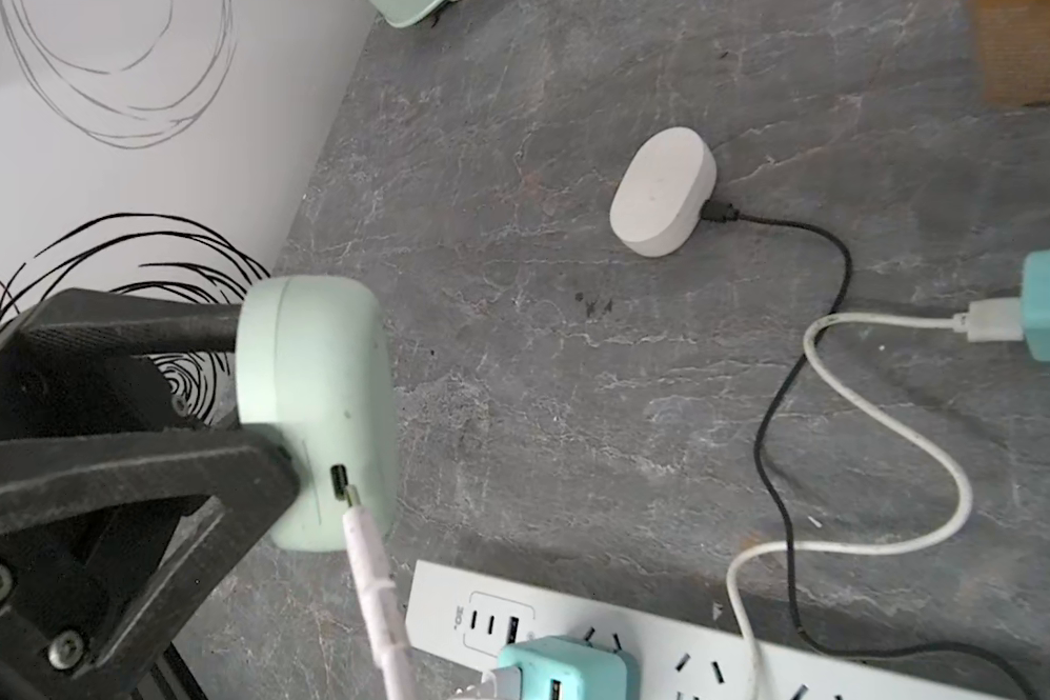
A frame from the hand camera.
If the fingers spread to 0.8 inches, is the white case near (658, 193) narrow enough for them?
no
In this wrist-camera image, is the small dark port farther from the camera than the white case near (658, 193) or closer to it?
closer
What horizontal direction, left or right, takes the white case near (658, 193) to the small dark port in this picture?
left
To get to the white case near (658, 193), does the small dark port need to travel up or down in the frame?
up
